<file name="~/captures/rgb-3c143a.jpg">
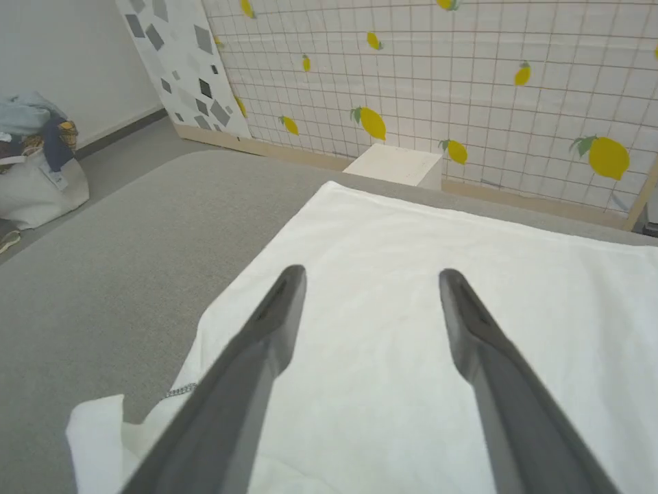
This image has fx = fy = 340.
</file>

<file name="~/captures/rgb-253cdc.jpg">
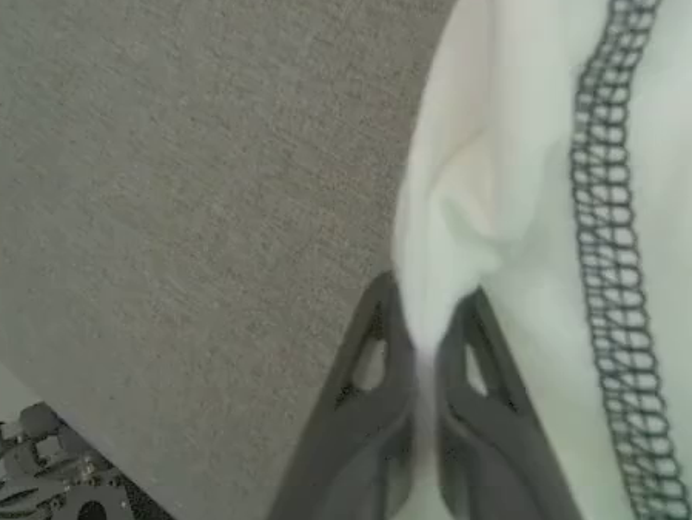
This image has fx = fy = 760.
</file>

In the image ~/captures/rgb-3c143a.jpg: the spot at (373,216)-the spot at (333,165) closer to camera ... The spot at (373,216)
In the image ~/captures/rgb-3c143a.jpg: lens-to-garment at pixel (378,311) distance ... 278 mm
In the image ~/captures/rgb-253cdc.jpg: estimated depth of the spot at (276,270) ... 185 mm
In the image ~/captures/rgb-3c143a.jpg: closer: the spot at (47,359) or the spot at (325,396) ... The spot at (325,396)
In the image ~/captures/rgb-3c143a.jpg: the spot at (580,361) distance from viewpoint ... 214 mm
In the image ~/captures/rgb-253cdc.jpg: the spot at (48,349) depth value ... 233 mm
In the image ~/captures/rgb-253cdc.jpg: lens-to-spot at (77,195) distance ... 225 mm
